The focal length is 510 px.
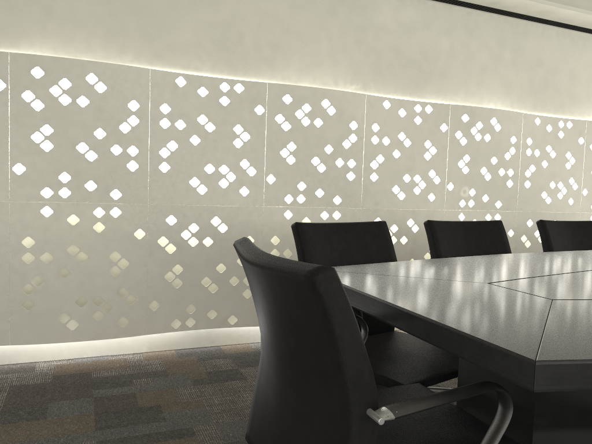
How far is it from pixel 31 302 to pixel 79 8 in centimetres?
138

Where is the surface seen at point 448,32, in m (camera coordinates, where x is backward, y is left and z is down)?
(-3.18, -0.94, -1.18)

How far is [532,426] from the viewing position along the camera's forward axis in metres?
1.01

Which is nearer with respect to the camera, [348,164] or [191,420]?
[191,420]

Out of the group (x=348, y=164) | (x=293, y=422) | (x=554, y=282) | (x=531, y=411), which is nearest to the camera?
(x=293, y=422)

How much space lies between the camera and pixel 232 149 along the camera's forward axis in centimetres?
264

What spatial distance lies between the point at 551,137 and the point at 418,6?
132cm

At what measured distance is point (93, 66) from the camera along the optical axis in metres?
2.35

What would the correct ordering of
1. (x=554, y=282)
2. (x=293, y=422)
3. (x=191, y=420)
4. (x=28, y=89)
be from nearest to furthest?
(x=293, y=422), (x=554, y=282), (x=191, y=420), (x=28, y=89)

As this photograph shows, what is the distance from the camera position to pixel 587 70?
366cm

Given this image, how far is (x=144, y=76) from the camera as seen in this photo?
2453 mm

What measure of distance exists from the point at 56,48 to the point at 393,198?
1.92 metres

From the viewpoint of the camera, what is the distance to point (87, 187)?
2.45 m

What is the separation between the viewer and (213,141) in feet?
8.54

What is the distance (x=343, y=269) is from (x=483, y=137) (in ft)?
7.56

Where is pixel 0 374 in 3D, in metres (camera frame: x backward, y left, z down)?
(-2.25, 1.29, 0.67)

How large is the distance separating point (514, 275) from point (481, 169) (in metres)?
2.18

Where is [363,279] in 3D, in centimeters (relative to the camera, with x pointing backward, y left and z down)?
(-119, -16, 13)

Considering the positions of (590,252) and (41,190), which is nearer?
(590,252)

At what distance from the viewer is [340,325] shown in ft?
2.37

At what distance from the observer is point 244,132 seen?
8.95ft

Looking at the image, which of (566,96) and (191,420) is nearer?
(191,420)

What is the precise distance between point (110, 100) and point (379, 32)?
1.58m
